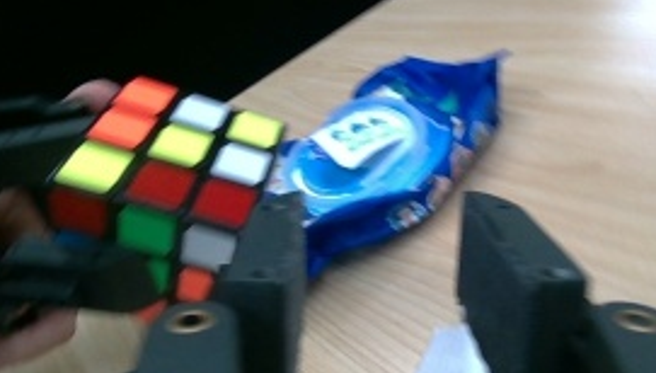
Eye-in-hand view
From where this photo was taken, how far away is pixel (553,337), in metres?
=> 0.070 m
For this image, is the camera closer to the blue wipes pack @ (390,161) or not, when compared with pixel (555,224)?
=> no
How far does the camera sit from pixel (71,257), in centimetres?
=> 15.0 cm
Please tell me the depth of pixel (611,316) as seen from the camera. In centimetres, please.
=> 6.6 cm
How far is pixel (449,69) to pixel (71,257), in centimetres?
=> 29.3 cm
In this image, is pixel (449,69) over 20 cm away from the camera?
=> yes
